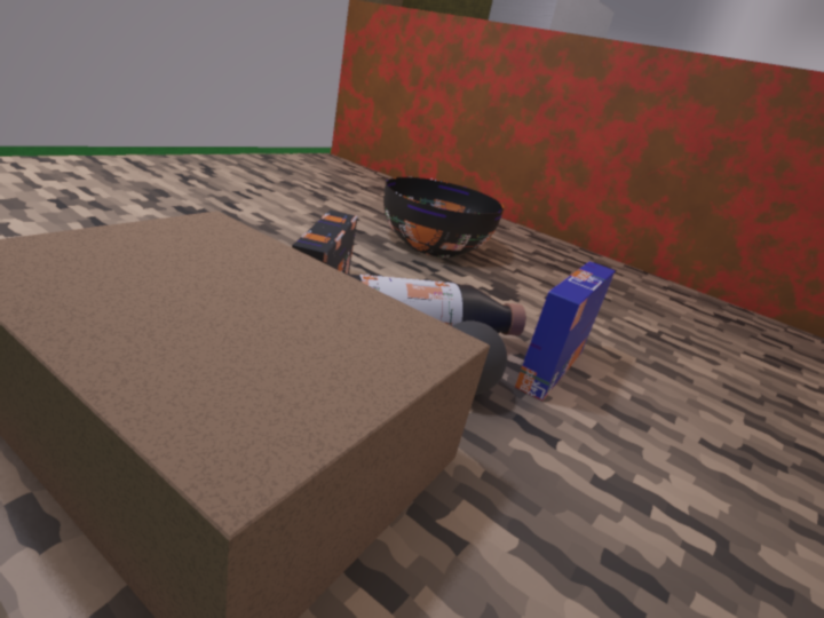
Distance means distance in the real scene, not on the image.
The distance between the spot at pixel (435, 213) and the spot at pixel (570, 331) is 268mm.
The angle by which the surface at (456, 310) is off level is 54 degrees.
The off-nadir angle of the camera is 64 degrees.
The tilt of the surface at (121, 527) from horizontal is 90 degrees.
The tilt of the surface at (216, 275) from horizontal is 0 degrees.
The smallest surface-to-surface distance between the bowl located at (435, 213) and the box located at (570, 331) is 174mm.
